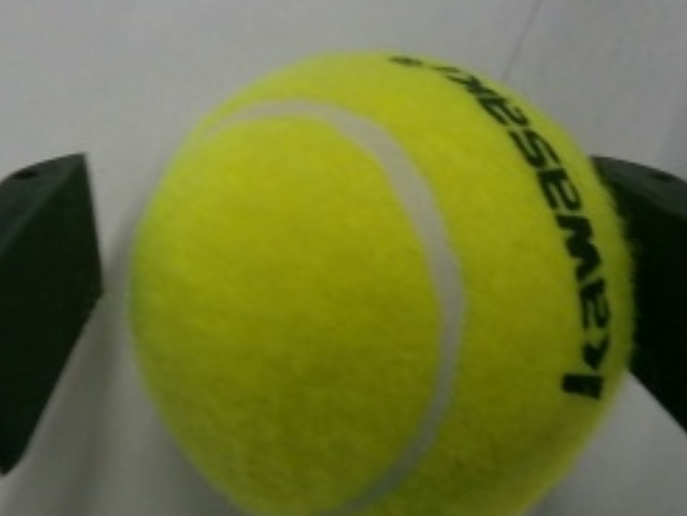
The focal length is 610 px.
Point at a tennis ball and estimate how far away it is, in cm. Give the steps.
Pixel: (382, 293)
Endpoints: (159, 191), (600, 411)
Size in the image = √((600 - 159)² + (411 - 191)²) = 493 px
True size ≈ 5.2 cm
Distance from the camera = focal length · true size / size in the image = 610 · 5.2 / 493 = 6.4 cm
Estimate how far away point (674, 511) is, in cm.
12.6
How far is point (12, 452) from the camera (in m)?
0.07
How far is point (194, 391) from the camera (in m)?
0.07
